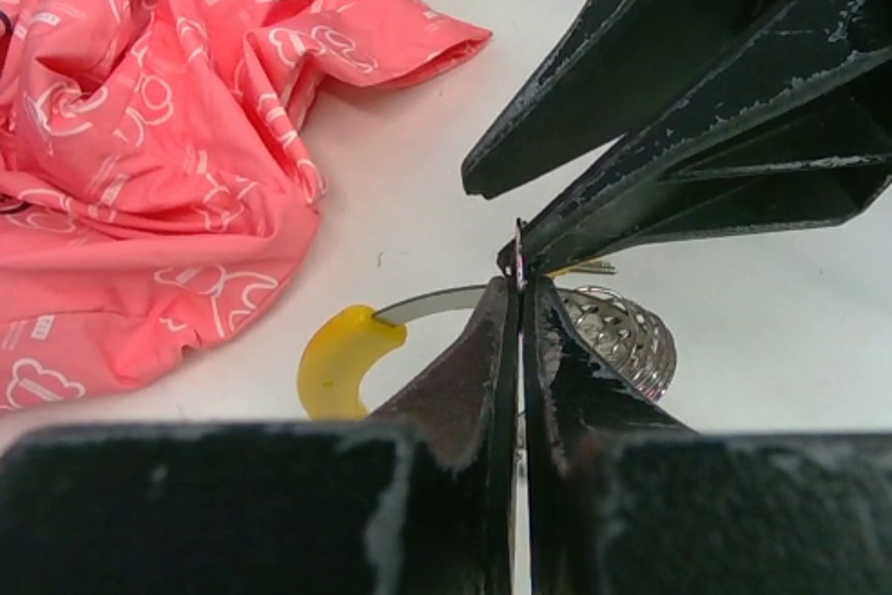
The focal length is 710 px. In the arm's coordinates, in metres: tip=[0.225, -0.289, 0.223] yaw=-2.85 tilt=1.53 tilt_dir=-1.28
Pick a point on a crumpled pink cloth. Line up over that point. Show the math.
Crumpled pink cloth: pixel (106, 111)
Going straight down, the gripper lands at: (521, 291)
Error right in the image ~ -0.206 m
Error up in the image ~ 0.170 m
Image right, in the arm's axes = (cos(yaw), sin(yaw)) = (cos(-2.85), sin(-2.85)) = (-0.958, -0.287)
Image up, in the arm's axes = (-sin(yaw), cos(yaw)) = (0.287, -0.958)
Move = error right * image right + error up * image up = -0.206 * (-0.958, -0.287) + 0.170 * (0.287, -0.958) = (0.246, -0.104) m
New position = tip + move = (0.225, -0.289) + (0.246, -0.104) = (0.471, -0.393) m
Distance to move = sqrt(0.246**2 + (-0.104)**2) = 0.267 m
Lined up before moving (within 0.02 m)? 0.267 >= 0.02, so no
